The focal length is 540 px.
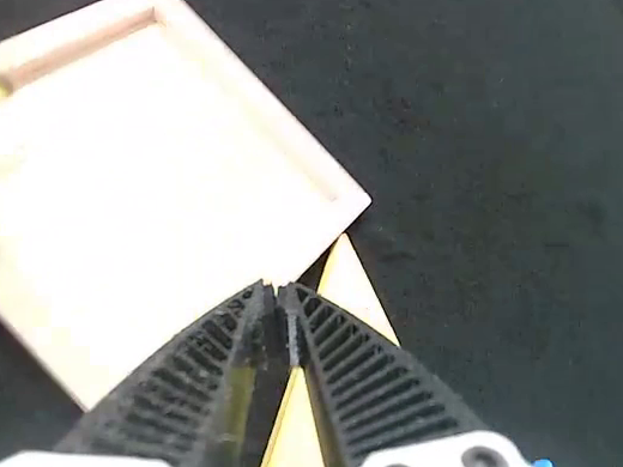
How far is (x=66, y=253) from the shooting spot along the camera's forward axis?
166mm

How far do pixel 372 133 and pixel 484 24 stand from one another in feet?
0.423

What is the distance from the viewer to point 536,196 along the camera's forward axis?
26.8 centimetres

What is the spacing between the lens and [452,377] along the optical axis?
21.1 cm

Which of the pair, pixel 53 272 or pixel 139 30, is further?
pixel 139 30

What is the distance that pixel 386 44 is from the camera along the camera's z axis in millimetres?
266

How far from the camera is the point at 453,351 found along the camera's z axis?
0.215m

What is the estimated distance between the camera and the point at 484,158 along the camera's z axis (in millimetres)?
262

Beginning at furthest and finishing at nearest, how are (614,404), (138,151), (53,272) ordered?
(614,404), (138,151), (53,272)

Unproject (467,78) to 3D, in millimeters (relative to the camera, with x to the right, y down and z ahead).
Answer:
(82, -82, 283)

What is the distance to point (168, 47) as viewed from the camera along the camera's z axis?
205mm

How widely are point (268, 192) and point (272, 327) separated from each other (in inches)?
3.33

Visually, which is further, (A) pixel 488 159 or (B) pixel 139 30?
(A) pixel 488 159

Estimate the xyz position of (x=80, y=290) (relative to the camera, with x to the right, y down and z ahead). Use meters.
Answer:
(-0.069, 0.017, 0.164)

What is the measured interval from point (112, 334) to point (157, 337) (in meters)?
0.013

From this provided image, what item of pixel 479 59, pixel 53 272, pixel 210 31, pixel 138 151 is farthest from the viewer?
pixel 479 59

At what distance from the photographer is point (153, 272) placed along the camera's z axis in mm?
175

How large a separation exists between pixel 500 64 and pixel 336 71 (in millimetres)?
113

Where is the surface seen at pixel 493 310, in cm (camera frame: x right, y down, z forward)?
(7.6, 3.2, 23.1)

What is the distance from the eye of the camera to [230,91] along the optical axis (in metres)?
0.209

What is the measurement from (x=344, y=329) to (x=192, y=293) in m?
0.082

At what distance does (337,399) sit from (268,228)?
11.2 centimetres

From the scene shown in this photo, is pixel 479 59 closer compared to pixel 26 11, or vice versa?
pixel 26 11
